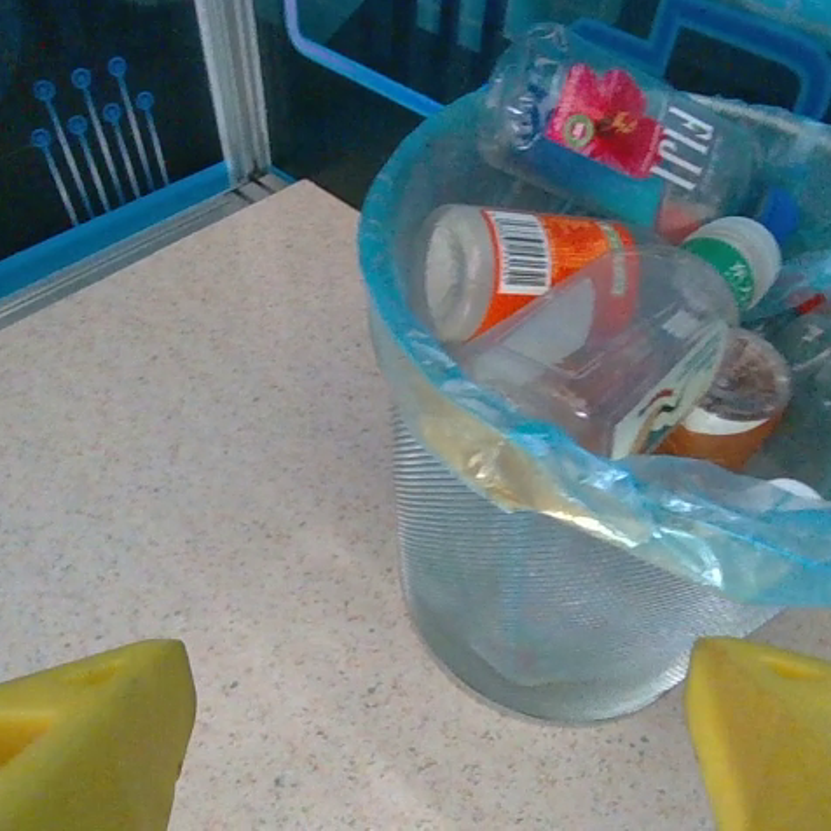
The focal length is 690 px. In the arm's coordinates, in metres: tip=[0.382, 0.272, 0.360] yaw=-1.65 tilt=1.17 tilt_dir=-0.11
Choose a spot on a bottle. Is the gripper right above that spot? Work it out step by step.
Bottle: pixel (594, 131)
Going straight down, the gripper lands: below the image
Error right in the image ≈ 0.075 m
Error up in the image ≈ 0.261 m
Image right, in the arm's axes = (cos(yaw), sin(yaw)) = (cos(-1.65), sin(-1.65)) = (-0.079, -0.997)
Image up, in the arm's axes = (-sin(yaw), cos(yaw)) = (0.997, -0.079)
Move = error right × image right + error up × image up = 0.075 × (-0.079, -0.997) + 0.261 × (0.997, -0.079) = (0.254, -0.095) m
Goal = tip + move = (0.382, 0.272) + (0.254, -0.095) = (0.636, 0.177) m
Length of the move = √(0.254² + (-0.095)²) = 0.271 m
Lined up (within 0.02 m)? 0.271 ≥ 0.02, so no
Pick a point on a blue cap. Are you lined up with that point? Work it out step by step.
Blue cap: pixel (777, 215)
Going straight down, the gripper lands: below the image
Error right in the image ≈ 0.176 m
Error up in the image ≈ 0.260 m
Image right, in the arm's axes = (cos(yaw), sin(yaw)) = (cos(-1.65), sin(-1.65)) = (-0.079, -0.997)
Image up, in the arm's axes = (-sin(yaw), cos(yaw)) = (0.997, -0.079)
Move = error right × image right + error up × image up = 0.176 × (-0.079, -0.997) + 0.260 × (0.997, -0.079) = (0.245, -0.196) m
Goal = tip + move = (0.382, 0.272) + (0.245, -0.196) = (0.627, 0.076) m
Length of the move = √(0.245² + (-0.196)²) = 0.314 m
Lined up (within 0.02 m)? 0.314 ≥ 0.02, so no
